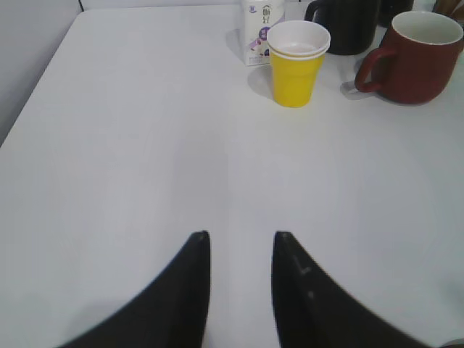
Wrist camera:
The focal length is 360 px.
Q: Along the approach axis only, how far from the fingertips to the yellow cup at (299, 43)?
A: That'd be 14.1 in.
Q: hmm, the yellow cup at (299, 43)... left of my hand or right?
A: The yellow cup at (299, 43)? right.
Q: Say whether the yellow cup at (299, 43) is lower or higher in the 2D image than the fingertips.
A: The yellow cup at (299, 43) is higher in the 2D image.
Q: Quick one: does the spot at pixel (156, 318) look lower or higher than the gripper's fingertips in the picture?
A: The spot at pixel (156, 318) is lower in the picture.
